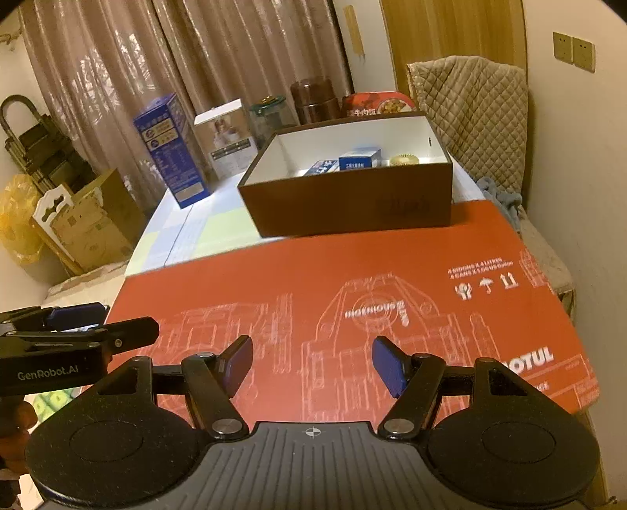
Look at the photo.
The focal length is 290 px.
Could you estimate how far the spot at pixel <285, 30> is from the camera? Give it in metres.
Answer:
1.114 m.
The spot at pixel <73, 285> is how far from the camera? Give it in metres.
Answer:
1.167 m.
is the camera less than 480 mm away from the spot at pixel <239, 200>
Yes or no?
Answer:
No.
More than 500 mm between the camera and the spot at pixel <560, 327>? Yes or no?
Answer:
No.
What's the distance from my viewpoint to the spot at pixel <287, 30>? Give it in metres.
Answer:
1.117 m.
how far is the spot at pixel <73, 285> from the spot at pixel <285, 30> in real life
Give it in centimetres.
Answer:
172.3 cm.
